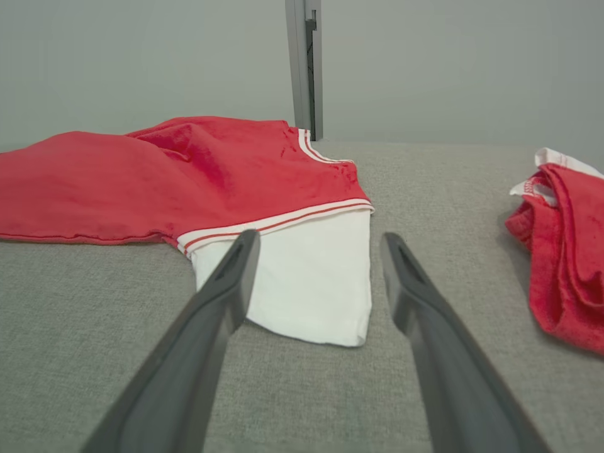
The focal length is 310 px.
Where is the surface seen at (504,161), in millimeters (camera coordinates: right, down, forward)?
(240, -77, 347)

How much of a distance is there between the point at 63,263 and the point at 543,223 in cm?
34.3

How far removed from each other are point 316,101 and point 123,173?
48.1cm

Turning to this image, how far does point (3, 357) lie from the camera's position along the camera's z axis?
18.5 centimetres

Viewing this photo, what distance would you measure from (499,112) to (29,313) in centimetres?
77.6

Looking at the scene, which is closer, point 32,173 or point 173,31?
point 32,173

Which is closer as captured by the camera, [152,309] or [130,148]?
[152,309]

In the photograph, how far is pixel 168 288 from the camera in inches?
8.42

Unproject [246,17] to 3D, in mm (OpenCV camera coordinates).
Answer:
(-109, -409, 601)

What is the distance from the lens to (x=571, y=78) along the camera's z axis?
551 millimetres

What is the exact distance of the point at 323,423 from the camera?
146 mm

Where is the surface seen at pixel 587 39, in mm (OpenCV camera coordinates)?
(528, -348, 510)

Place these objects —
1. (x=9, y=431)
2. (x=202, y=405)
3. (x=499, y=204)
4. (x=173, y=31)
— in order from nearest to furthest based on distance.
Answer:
(x=202, y=405)
(x=9, y=431)
(x=499, y=204)
(x=173, y=31)

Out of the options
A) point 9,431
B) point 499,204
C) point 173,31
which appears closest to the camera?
point 9,431

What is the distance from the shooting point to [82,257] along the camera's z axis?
246 millimetres

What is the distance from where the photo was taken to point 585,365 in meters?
0.152

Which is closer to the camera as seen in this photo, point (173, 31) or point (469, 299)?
point (469, 299)

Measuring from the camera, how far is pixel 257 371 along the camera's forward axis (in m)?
0.166

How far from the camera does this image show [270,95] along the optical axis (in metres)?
0.681

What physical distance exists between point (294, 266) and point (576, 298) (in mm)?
167

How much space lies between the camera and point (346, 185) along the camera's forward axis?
11.46 inches

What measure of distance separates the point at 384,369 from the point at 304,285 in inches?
2.71

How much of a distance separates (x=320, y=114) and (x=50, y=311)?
610mm
